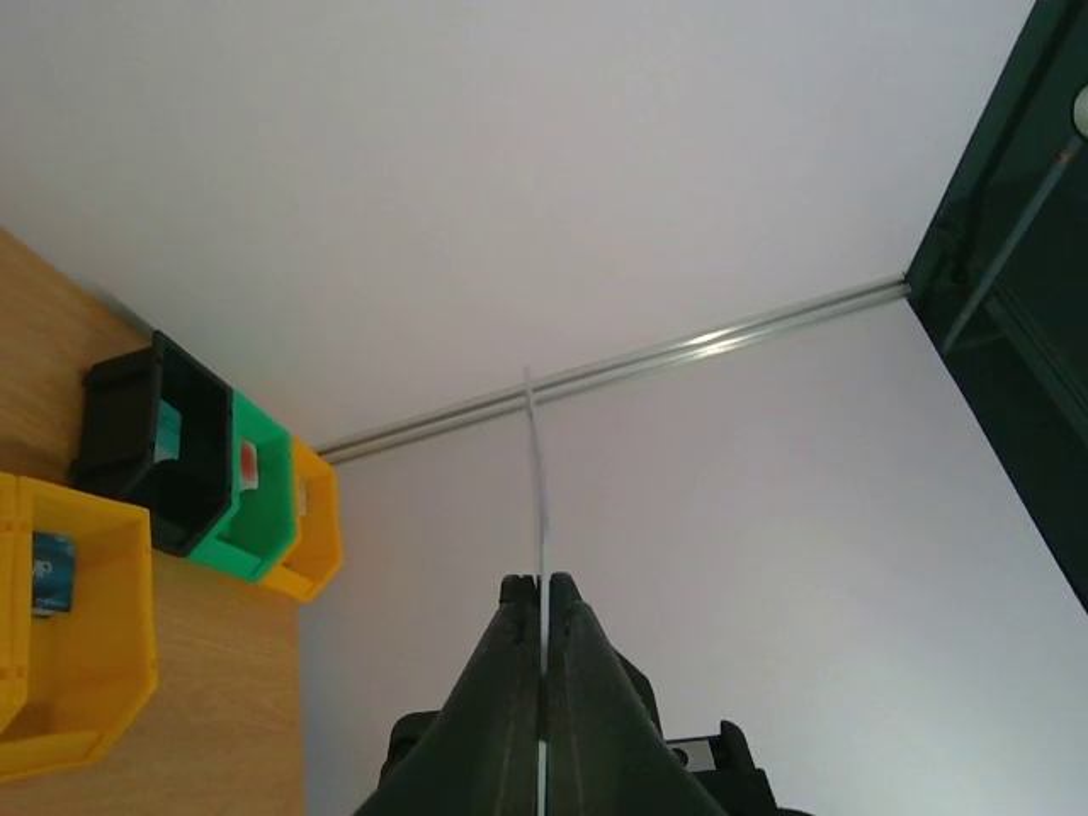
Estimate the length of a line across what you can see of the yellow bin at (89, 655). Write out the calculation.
Physical size ≈ 18.9 cm
Opposite edges: (79, 492), (79, 765)
Size in pixels = 765 - 492 = 273 px
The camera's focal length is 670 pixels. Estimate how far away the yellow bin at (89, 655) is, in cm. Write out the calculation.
Distance = focal length × physical size / size in pixels = 670 × 18.9 / 273 = 46.4 cm
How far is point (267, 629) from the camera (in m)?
0.788
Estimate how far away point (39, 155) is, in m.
0.528
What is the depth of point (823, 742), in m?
0.739
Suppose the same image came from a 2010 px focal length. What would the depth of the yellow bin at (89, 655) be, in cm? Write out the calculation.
Distance = focal length × physical size / size in pixels = 2010 × 18.9 / 273 = 139.2 cm
